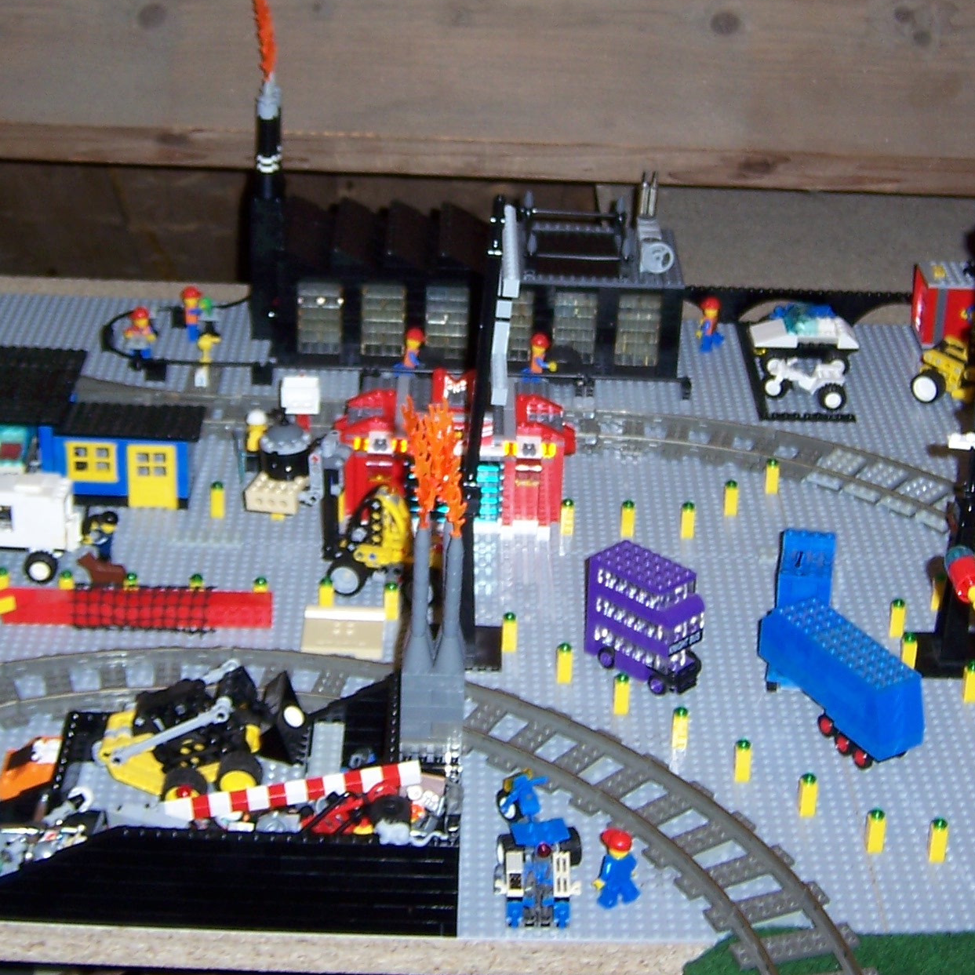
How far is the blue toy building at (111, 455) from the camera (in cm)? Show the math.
Opposite edges: (39, 429), (200, 434)
True span ~ 10.9 cm
Apparent span = sqrt((200 - 39)**2 + (434 - 429)**2) = 161 px
Focal length ~ 2100 px
Depth = focal length * true span / apparent span = 2100 * 10.9 / 161 = 142.2 cm
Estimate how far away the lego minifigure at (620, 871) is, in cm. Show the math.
Opposite edges: (610, 825), (619, 904)
True span ~ 4.1 cm
Apparent span = sqrt((619 - 610)**2 + (904 - 825)**2) = 80 px
Depth = focal length * true span / apparent span = 2100 * 4.1 / 80 = 107.6 cm
